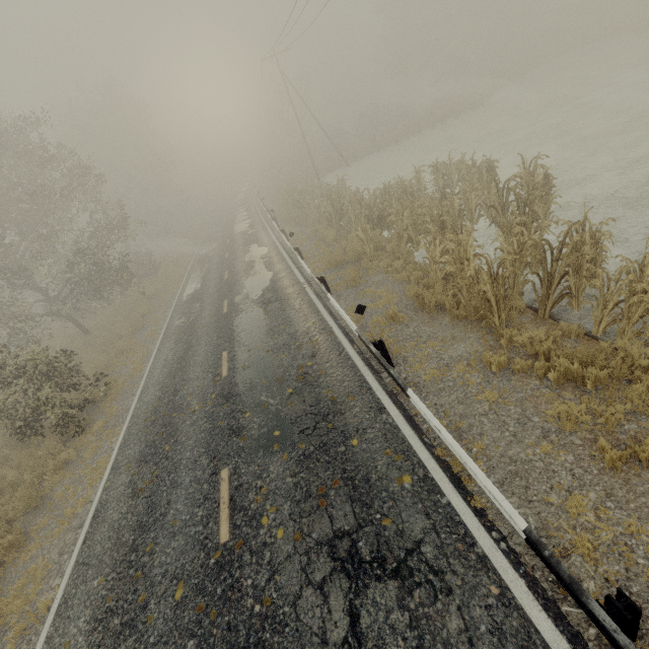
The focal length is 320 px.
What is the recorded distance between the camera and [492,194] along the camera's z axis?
11.2 m

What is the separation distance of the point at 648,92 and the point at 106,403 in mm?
28899

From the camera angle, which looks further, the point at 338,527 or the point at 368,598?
the point at 338,527

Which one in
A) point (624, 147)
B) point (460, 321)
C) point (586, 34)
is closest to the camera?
point (460, 321)

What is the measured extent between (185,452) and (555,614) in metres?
7.24

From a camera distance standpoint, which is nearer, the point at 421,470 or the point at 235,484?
the point at 421,470

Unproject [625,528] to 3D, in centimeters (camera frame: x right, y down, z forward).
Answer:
(351, 239, 379)

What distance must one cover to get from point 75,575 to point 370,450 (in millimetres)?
6320

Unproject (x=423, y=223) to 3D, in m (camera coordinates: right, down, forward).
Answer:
(3.97, -4.05, 13.02)

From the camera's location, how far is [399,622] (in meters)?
3.78

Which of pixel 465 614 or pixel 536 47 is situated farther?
pixel 536 47

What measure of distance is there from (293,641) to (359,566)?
3.73 ft

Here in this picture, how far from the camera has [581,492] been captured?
4234 millimetres

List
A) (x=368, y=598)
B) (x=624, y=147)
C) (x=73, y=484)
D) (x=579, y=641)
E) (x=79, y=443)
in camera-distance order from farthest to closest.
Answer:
(x=624, y=147), (x=79, y=443), (x=73, y=484), (x=368, y=598), (x=579, y=641)

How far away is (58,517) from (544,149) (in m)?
23.9

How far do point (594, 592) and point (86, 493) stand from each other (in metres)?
10.6

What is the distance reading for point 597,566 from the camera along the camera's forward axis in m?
3.64

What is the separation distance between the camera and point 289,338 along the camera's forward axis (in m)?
10.2

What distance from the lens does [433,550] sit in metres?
4.23

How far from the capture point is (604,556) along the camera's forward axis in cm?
368

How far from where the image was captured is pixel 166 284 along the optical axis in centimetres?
2586
